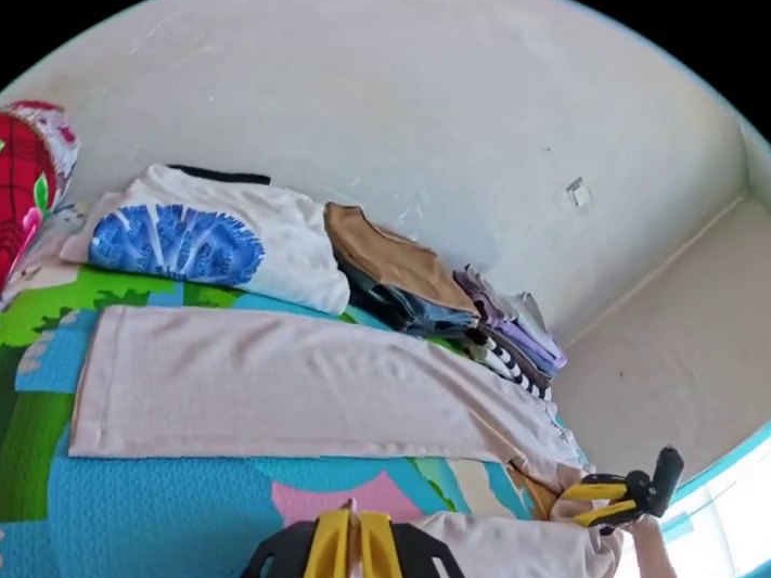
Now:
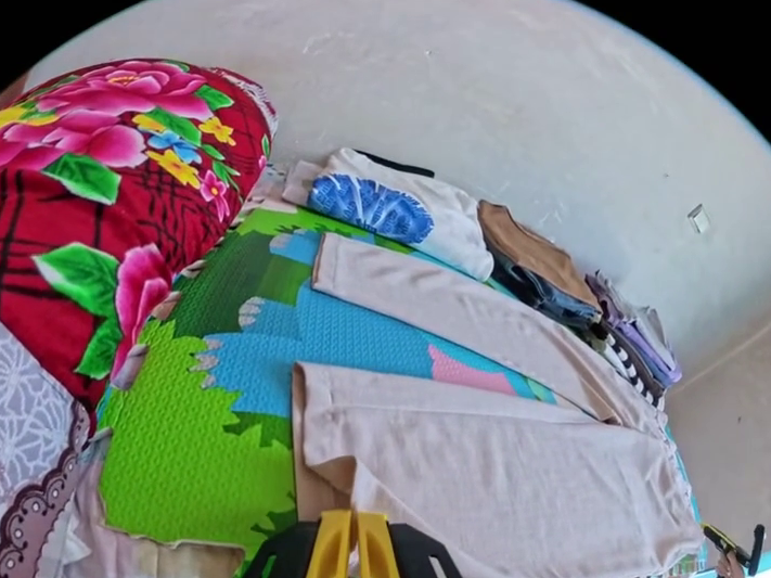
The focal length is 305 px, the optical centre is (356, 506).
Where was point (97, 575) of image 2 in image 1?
out of view
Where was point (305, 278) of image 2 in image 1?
[60, 431]
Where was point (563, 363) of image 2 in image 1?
[449, 402]
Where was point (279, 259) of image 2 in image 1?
[25, 402]
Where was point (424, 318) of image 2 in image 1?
[258, 429]
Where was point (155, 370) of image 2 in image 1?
out of view
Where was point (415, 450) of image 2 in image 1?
out of view
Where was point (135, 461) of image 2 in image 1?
out of view
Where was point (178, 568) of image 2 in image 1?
out of view
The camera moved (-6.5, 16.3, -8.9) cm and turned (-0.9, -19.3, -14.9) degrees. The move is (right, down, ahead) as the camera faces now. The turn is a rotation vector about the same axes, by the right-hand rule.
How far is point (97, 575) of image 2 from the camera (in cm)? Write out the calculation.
In image 1: out of view, so can't triangulate
Depth by eye ~ 15.8 cm
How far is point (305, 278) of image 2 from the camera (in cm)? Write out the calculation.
In image 1: (60, 431)
Lens distortion: too large to triangulate
Depth by eye ~ 29.0 cm
